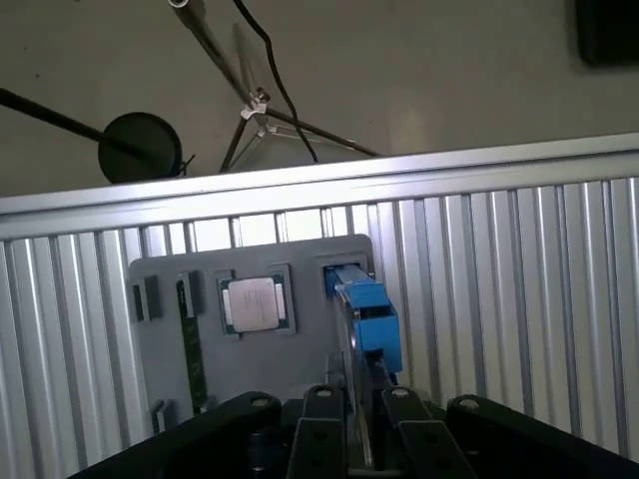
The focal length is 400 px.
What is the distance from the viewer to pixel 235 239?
1.124 feet

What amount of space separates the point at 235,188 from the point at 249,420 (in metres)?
0.270

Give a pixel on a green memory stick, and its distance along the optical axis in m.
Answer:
(190,349), 0.321 m

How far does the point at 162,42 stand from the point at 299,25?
40.5 cm

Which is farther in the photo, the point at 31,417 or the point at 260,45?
the point at 260,45

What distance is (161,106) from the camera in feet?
3.759

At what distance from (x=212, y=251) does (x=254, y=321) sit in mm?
69

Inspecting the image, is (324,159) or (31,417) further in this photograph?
(324,159)

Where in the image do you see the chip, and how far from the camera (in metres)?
(254, 305), 0.319 metres

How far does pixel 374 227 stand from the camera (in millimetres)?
340

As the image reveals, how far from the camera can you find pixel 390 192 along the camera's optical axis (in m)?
0.339

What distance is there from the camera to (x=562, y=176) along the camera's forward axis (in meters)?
0.338

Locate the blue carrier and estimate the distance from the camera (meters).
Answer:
[367,324], 0.168 meters

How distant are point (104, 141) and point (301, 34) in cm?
63.4

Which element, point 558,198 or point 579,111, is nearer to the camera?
point 558,198

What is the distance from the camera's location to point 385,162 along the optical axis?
33.8 centimetres

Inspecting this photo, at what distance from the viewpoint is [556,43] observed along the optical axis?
1156 mm

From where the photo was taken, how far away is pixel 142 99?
1147 mm

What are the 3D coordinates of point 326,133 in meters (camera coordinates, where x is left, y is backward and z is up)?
(-0.021, -1.056, 0.299)

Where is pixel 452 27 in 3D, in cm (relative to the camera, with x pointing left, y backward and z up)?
(-39.7, -116.5, 64.8)
